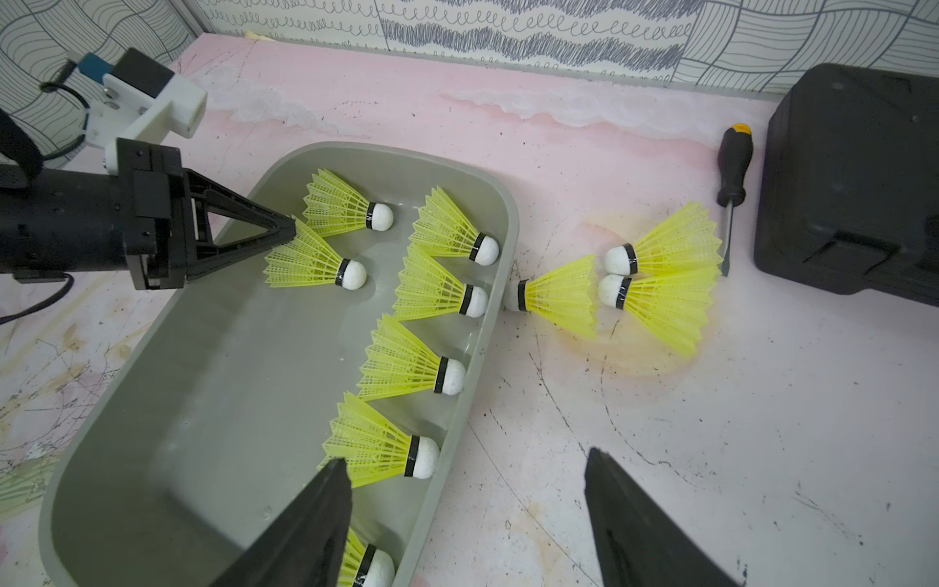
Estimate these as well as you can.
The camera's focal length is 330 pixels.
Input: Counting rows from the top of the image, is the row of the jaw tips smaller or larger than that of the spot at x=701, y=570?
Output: Smaller
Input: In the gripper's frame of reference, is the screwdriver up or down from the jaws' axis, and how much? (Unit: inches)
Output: up 2.1
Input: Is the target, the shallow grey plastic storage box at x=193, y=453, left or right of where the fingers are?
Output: left
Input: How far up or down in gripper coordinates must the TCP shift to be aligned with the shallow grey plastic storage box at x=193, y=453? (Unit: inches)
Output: down 5.9
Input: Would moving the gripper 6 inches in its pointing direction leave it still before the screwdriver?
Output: Yes
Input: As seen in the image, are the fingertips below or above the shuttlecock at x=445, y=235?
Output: Below
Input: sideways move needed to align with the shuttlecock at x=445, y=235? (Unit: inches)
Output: left 0.8
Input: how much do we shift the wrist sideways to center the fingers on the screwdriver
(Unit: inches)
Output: right 10.1
